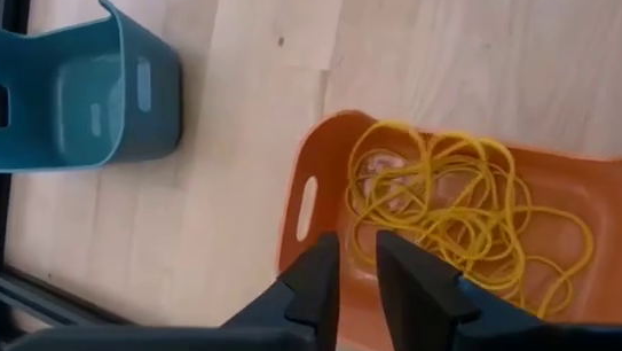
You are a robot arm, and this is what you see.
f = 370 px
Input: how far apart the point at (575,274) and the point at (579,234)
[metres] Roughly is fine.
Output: Roughly 0.02 m in a straight line.
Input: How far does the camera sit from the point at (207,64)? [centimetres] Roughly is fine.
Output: About 27 cm from the camera.
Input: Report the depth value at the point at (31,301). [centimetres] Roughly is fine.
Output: Around 30 cm.
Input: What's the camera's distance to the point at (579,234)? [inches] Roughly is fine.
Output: Estimated at 7 in.
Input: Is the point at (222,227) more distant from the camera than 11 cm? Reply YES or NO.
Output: YES
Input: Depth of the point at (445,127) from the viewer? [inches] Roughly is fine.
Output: It's roughly 8 in from the lens.
